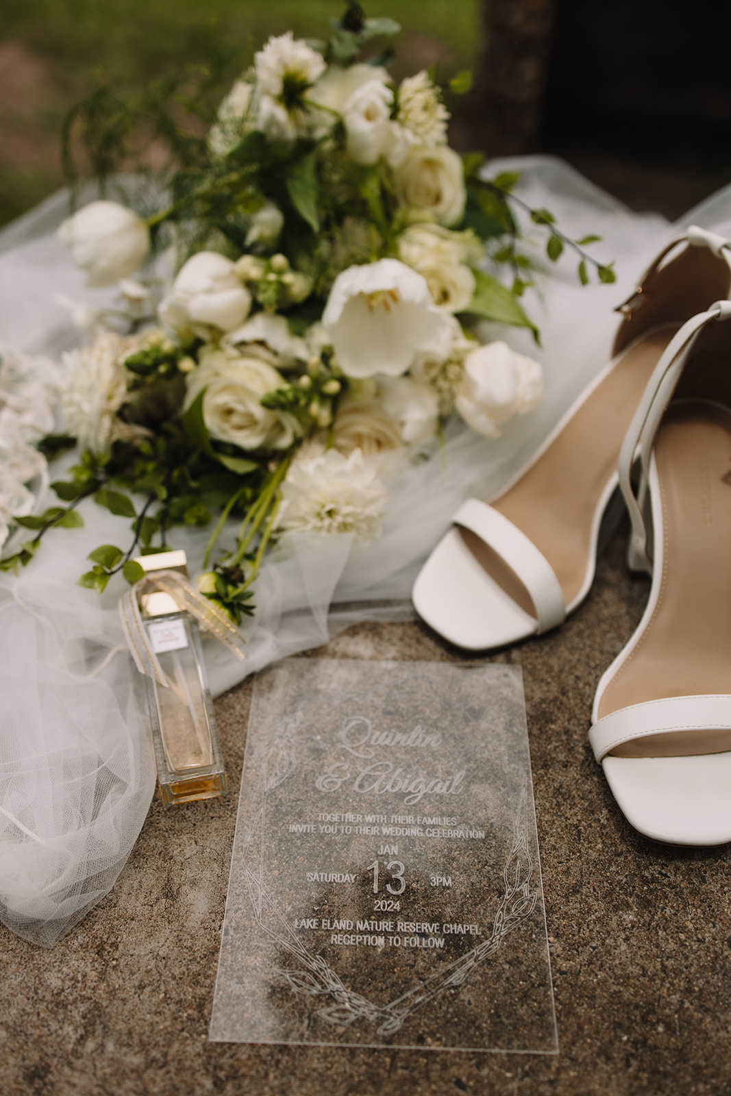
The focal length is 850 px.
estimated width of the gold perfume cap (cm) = 2.3
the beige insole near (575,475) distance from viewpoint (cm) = 44.0
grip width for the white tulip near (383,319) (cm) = 5.8
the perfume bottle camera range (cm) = 35.8
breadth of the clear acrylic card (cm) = 11.9
